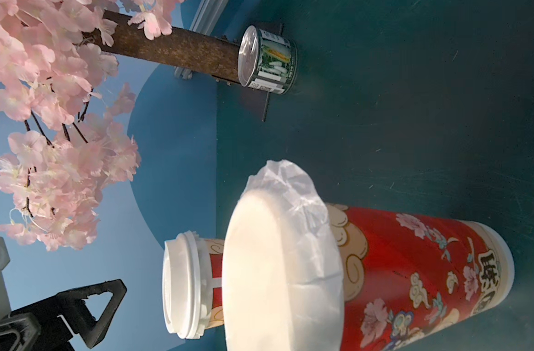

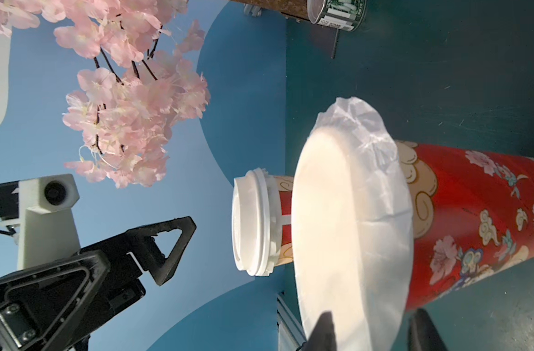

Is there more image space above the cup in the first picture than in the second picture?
yes
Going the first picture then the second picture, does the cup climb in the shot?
yes
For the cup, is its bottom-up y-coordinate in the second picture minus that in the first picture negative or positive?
positive
